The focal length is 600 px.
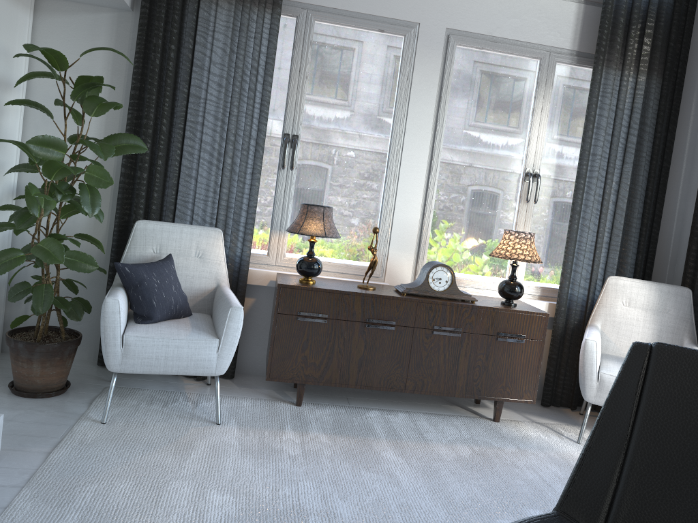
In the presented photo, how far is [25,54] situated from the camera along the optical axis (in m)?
2.49

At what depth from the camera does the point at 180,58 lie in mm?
3153

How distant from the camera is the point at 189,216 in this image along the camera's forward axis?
3211 millimetres

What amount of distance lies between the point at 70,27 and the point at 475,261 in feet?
8.39

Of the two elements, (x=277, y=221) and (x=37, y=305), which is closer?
(x=37, y=305)

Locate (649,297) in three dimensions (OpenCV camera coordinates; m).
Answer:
(1.66, 0.33, 3.33)

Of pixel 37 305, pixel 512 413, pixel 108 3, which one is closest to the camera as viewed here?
pixel 37 305

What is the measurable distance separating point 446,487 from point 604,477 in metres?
1.09

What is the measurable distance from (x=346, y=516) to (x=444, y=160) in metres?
2.10

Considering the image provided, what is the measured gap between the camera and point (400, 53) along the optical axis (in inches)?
134

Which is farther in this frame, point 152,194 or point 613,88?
point 613,88

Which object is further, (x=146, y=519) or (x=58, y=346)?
(x=58, y=346)

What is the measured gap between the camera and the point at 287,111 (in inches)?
131

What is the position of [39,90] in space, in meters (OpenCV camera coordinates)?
(-1.62, -0.77, 3.16)

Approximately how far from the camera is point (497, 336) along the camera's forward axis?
3.09m

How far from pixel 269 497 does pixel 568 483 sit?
1092mm

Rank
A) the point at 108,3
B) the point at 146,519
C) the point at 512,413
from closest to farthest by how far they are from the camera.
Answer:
the point at 146,519 → the point at 108,3 → the point at 512,413

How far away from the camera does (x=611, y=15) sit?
3.40 meters

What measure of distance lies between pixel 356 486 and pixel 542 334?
1.37 metres

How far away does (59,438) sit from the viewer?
2.32 metres

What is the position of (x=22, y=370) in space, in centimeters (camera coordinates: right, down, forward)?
(-144, 59, 266)

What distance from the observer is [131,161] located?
314cm

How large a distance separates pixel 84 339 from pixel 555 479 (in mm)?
2475
